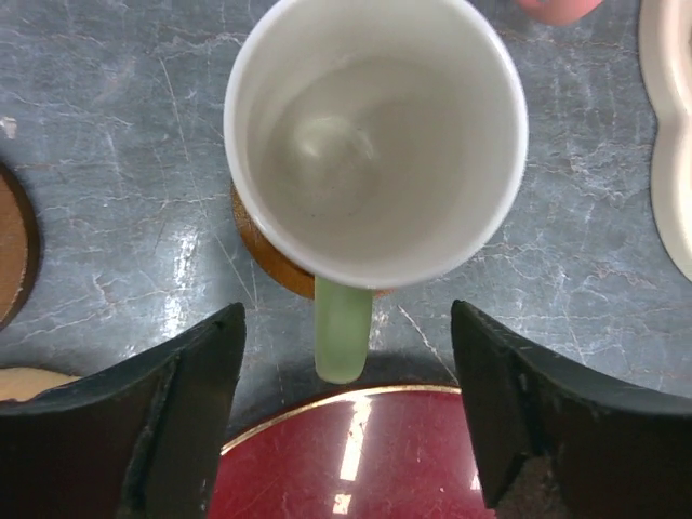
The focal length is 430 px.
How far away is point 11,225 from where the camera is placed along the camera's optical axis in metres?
0.18

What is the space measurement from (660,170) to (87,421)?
30.3 centimetres

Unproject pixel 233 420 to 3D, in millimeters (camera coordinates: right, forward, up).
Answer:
(-62, 218, -82)

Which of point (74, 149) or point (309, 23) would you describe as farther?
point (74, 149)

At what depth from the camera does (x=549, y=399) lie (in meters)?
0.07

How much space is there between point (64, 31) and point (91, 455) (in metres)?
0.20

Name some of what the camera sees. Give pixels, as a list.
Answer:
- pale-green mug [375,141]

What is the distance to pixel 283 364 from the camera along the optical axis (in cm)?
22.1

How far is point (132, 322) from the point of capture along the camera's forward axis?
0.20 meters

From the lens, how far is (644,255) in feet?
0.86

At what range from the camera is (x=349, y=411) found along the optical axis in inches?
8.88

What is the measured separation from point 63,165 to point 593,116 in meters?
0.28

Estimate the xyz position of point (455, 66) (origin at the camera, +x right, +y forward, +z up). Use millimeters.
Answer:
(30, 122, 56)

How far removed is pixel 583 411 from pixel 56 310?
0.716 feet

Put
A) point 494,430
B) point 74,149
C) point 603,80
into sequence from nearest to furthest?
point 494,430 < point 74,149 < point 603,80

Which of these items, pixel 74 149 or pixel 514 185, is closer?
pixel 514 185

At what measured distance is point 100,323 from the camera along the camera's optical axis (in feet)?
0.66

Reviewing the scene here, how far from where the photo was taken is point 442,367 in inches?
9.44
